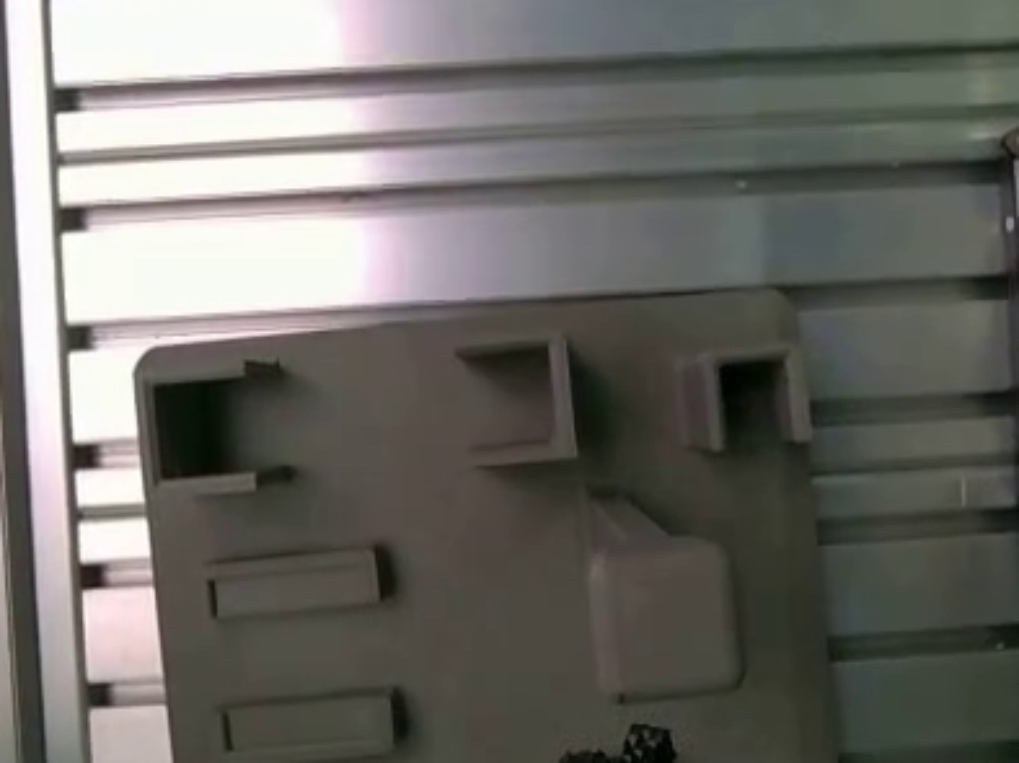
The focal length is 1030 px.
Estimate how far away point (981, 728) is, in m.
0.345
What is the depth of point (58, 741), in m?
0.339
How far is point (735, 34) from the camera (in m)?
0.345
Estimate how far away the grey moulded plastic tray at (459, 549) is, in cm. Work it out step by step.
Actual span ≈ 21.6 cm
Opposite edges: (160, 638), (815, 582)
Span in the image = √((815 - 160)² + (638 - 582)²) = 657 px
Depth = focal length · actual span / span in the image = 1030 · 21.6 / 657 = 33.9 cm
